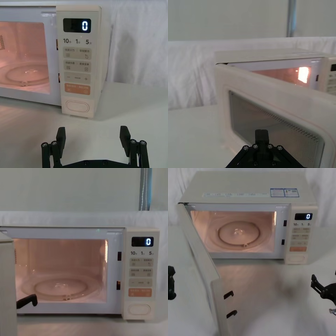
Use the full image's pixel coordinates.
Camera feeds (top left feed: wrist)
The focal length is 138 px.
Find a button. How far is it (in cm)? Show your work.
Location: (76, 106)
Endpoints: (65, 104), (89, 108)
Size in the image = √((89 - 65)² + (108 - 104)²) = 24 px
Real size ≈ 5.7 cm
Depth = focal length × real size / size in the image = 138 × 5.7 / 24 = 32.8 cm
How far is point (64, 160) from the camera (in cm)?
24.7
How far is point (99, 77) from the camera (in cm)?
32.4
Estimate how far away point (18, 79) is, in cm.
43.5
